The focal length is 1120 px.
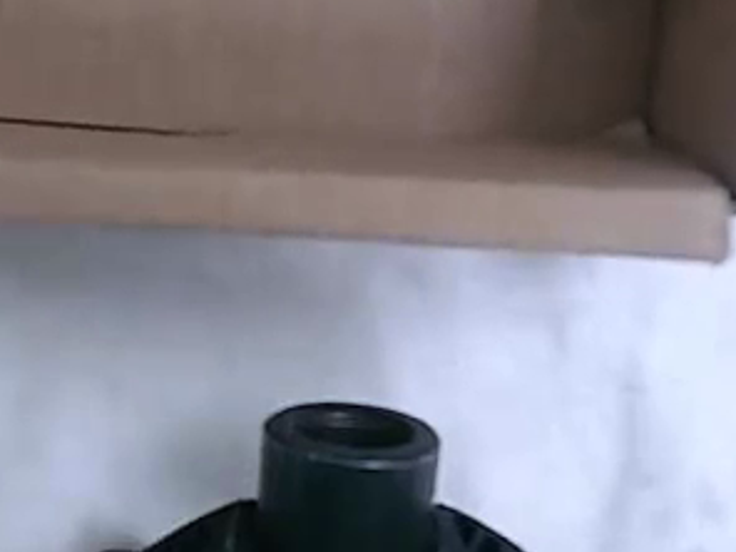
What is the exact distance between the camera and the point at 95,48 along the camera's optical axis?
0.136m

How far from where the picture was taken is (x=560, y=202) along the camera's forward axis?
94 mm

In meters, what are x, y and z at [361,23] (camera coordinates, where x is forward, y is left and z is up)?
(0.133, 0.001, 0.029)

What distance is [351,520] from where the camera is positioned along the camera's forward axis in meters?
0.114

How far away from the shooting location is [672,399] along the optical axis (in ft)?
0.453

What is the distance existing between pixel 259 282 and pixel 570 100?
43 millimetres

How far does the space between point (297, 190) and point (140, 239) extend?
0.051 metres

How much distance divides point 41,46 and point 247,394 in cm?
4.9

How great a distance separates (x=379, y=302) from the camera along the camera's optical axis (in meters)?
0.140

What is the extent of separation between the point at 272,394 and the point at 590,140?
0.165 feet

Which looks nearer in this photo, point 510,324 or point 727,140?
point 727,140

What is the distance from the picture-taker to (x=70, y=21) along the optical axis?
135 millimetres

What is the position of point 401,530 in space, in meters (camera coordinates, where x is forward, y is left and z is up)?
(0.116, -0.004, -0.027)

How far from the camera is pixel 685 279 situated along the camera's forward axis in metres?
0.136

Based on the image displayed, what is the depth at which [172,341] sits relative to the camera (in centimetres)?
14.3

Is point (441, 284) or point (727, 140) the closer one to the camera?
point (727, 140)

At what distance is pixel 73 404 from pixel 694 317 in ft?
0.261

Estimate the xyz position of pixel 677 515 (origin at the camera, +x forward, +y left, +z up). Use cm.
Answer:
(14.0, -3.9, -3.0)

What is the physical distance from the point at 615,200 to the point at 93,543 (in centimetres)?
9.0

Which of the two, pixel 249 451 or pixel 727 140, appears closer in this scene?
pixel 727 140

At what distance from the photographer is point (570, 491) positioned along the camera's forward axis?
141mm
